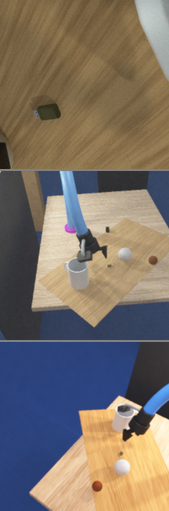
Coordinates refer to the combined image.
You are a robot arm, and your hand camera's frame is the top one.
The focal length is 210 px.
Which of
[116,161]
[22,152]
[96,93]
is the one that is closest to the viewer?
[96,93]

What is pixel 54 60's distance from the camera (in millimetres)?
171

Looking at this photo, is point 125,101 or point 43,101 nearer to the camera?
point 125,101

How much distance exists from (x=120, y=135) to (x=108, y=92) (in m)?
0.040

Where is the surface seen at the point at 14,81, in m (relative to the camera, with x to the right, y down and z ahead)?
(-0.065, -0.003, 0.196)

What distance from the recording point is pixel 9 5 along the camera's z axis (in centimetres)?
16.6

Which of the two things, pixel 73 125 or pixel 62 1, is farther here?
pixel 73 125

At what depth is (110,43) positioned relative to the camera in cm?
14.8

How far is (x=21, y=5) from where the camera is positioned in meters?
0.162

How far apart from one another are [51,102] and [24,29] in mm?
66

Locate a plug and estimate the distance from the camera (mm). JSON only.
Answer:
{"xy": [47, 112], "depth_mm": 186}

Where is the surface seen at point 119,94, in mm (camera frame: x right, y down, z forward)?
(27, 7, 161)

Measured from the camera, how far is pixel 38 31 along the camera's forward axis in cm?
16.5

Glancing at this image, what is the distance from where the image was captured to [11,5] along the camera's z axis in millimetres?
165

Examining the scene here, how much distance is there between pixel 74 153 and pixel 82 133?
2.8 centimetres

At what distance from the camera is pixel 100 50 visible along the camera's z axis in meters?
0.153

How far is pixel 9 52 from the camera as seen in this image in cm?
18.5

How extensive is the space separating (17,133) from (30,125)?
0.92 inches
